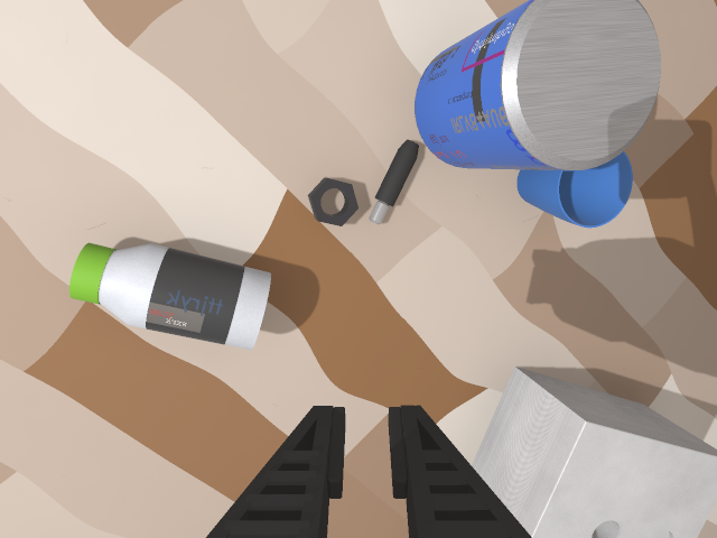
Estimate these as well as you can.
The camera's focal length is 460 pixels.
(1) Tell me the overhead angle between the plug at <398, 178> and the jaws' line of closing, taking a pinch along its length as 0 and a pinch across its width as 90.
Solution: about 63 deg
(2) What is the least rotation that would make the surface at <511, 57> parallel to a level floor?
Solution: about 46 deg
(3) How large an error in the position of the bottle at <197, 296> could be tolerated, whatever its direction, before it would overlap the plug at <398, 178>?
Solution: about 69 millimeters
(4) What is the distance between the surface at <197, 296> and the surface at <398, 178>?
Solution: about 132 millimeters
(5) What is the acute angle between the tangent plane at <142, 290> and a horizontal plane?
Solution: about 9 deg
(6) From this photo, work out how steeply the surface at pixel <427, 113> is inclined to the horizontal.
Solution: about 90 deg
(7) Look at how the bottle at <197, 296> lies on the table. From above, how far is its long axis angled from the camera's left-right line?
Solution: about 18 deg
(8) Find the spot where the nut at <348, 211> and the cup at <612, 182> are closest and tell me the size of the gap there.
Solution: about 108 millimeters
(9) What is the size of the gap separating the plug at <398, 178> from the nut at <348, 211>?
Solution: about 10 millimeters
